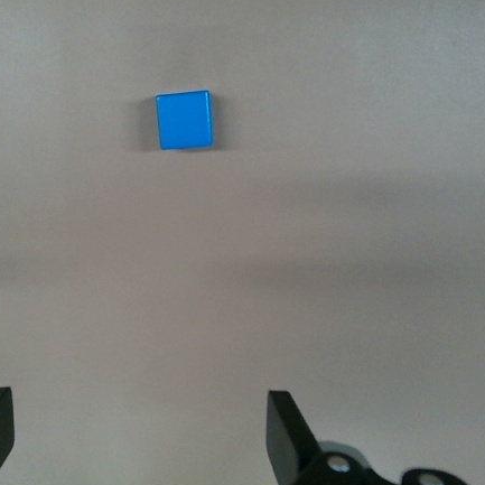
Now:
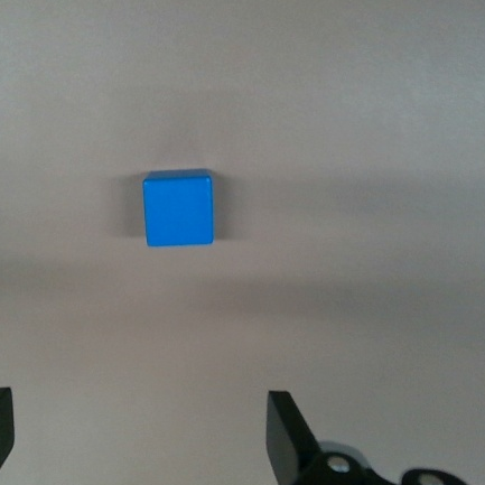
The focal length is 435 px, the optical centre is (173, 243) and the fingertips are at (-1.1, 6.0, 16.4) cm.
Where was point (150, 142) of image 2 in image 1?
[159, 71]
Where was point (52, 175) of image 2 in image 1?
[80, 101]
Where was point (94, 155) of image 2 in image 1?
[114, 83]
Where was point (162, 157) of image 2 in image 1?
[169, 82]
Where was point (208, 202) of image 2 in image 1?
[207, 111]
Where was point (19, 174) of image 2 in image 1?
[53, 102]
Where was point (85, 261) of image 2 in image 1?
[110, 172]
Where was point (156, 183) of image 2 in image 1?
[166, 97]
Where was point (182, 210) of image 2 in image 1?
[187, 118]
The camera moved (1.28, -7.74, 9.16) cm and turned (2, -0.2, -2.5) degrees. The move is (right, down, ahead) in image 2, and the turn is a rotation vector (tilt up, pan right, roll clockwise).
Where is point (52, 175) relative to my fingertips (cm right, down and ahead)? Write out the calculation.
In image 1: (80, 101)
Lens distortion: small
Corrected for the turn = (80, 101) rotated by (-2, 0.2, 2.5) degrees = (88, 114)
Shift in y = 114 − 175 = -61 px
Pixels from centre = 114 − 243 = -129 px
Depth = (focal length × move down − pixels from centre × move ahead) / shift = (435 × (-7.74) − (-129) × 9.16) / (-61) = (-3366.9 − (-1181.64)) / (-61) = -2185.26 / (-61) = 35.8 cm
Right of the camera = (x − centre x) × depth / focal length = (52 − 173) × 35.8 / 435 = -10.0 cm
Down from the camera = (y − centre y) × depth / focal length = (175 − 243) × 35.8 / 435 = -5.6 cm
Offset = (right, down, depth) − fingertips = (-10.0, -5.6, 35.8) − (-1.1, 6.0, 16.4) = (-8.9, -11.6, 19.4) cm
Is that point where the fingertips would close? no
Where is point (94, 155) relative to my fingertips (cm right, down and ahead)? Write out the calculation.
In image 1: (114, 83)
Lens distortion: small
Corrected for the turn = (114, 83) rotated by (-2, 0.2, 2.5) degrees = (123, 98)
Shift in y = 98 − 155 = -57 px
Pixels from centre = 98 − 243 = -145 px
Depth = (focal length × move down − pixels from centre × move ahead) / shift = (435 × (-7.74) − (-145) × 9.16) / (-57) = (-3366.9 − (-1328.2)) / (-57) = -2038.7 / (-57) = 35.8 cm
Right of the camera = (x − centre x) × depth / focal length = (94 − 173) × 35.8 / 435 = -6.5 cm
Down from the camera = (y − centre y) × depth / focal length = (155 − 243) × 35.8 / 435 = -7.2 cm
Offset = (right, down, depth) − fingertips = (-6.5, -7.2, 35.8) − (-1.1, 6.0, 16.4) = (-5.4, -13.2, 19.4) cm
Is that point where the fingertips would close? no
